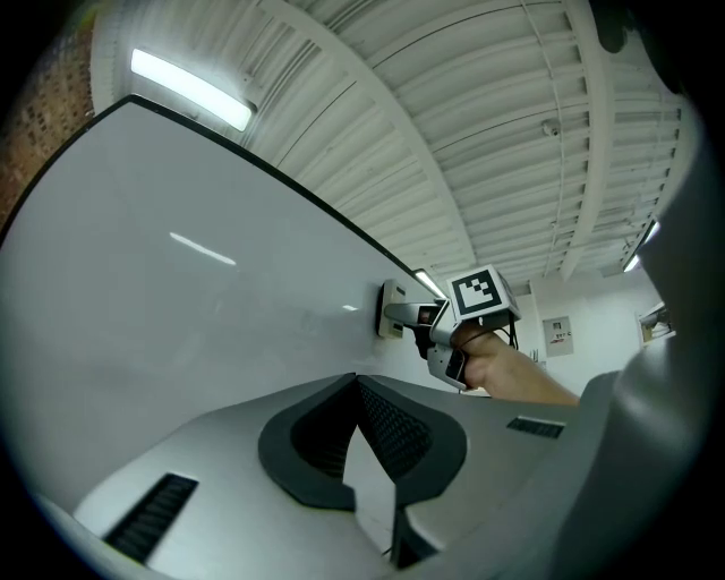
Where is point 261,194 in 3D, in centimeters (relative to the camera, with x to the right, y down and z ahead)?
(-15.7, -14.3, 23.9)

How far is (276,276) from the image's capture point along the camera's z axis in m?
0.235

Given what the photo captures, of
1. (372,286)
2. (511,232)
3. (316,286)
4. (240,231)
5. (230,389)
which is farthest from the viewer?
(511,232)

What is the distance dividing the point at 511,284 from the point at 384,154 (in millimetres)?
3265

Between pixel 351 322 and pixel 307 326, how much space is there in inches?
3.51

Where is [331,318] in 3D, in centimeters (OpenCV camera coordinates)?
(-4.4, 6.2, 28.3)

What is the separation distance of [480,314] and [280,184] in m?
0.364

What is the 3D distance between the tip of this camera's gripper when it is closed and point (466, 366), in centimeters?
16.0

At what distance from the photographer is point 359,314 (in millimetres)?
328

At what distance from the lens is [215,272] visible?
0.178 m

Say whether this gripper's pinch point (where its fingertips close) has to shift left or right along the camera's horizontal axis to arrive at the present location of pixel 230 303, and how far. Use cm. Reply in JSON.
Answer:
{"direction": "left", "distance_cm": 16.6}

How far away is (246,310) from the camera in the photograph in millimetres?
196

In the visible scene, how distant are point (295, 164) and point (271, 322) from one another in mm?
1709

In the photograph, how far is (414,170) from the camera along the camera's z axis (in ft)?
4.239

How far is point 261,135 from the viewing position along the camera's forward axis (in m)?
1.093

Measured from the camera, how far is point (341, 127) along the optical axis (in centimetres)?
104.3

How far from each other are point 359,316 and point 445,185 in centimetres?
136.0

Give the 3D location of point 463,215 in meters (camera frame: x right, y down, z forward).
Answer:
(1.148, -0.720, 1.609)

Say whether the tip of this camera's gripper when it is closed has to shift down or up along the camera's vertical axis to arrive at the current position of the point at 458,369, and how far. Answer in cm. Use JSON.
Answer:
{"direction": "down", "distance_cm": 6.0}

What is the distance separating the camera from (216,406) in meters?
0.140

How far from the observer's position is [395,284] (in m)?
0.331

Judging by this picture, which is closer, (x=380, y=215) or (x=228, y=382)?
(x=228, y=382)

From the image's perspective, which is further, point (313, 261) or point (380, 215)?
point (380, 215)

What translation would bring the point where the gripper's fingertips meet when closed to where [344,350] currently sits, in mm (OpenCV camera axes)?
(-30, 65, 175)

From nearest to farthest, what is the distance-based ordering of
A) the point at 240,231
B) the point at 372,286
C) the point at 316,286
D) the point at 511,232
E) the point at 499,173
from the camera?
the point at 240,231
the point at 316,286
the point at 372,286
the point at 499,173
the point at 511,232

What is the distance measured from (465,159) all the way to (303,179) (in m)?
1.493

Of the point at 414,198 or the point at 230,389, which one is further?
the point at 414,198
